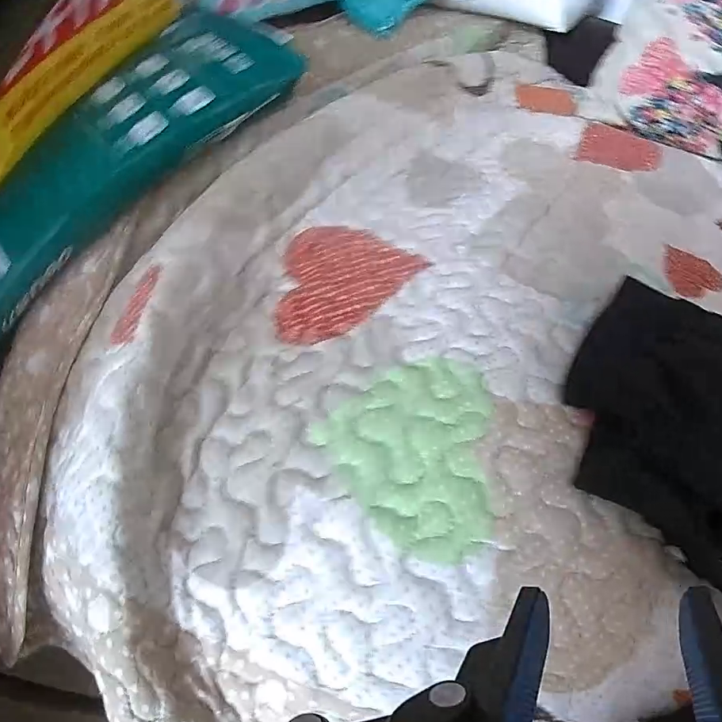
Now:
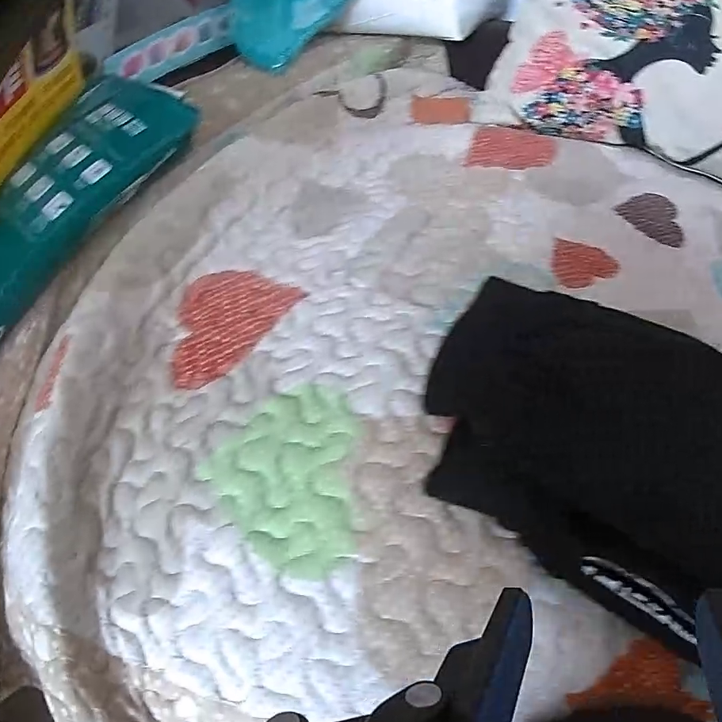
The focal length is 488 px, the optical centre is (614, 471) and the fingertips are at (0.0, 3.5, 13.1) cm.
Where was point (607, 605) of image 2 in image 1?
out of view
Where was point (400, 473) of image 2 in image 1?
[540, 461]
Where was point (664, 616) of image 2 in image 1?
out of view
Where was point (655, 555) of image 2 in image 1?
out of view
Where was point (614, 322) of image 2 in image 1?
out of view
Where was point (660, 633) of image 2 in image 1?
out of view
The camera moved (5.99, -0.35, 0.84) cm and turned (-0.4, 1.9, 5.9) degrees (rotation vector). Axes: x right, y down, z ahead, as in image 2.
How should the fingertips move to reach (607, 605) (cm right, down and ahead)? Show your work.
Same point in image 1: out of view, so can't triangulate
Depth by eye: about 22.4 cm
Right of the camera: about -0.3 cm
Down from the camera: about 6.3 cm
Offset = (right, down, depth) - fingertips = (-0.3, 6.3, 22.4) - (0.0, 3.5, 13.1) = (-0.3, 2.8, 9.3) cm
If I closed now, would that point be between the fingertips? no
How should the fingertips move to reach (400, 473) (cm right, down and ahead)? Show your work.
Same point in image 1: (540, 461)
Lens distortion: too large to triangulate
Depth by eye: about 22.0 cm
Right of the camera: about -10.3 cm
Down from the camera: about 0.1 cm
Offset = (right, down, depth) - fingertips = (-10.3, 0.1, 22.0) - (0.0, 3.5, 13.1) = (-10.3, -3.4, 8.9) cm
If I closed now, would that point be between the fingertips? no
